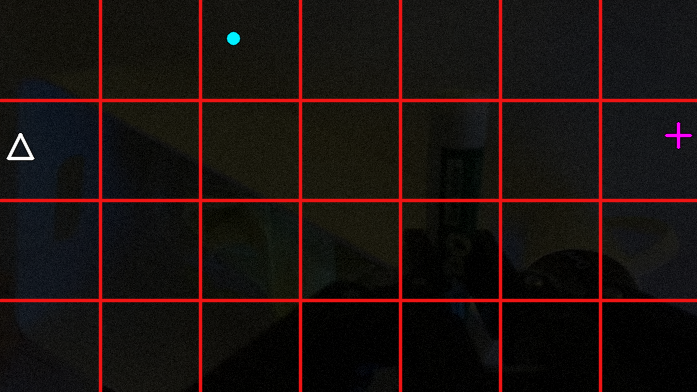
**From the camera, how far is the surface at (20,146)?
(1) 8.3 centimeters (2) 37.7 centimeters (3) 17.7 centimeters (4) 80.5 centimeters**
2

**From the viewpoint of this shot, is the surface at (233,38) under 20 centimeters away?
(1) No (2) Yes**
1

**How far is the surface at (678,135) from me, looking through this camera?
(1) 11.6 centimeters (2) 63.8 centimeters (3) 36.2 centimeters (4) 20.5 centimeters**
3

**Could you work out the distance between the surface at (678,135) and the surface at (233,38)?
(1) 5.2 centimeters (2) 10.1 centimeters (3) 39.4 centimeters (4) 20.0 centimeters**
3

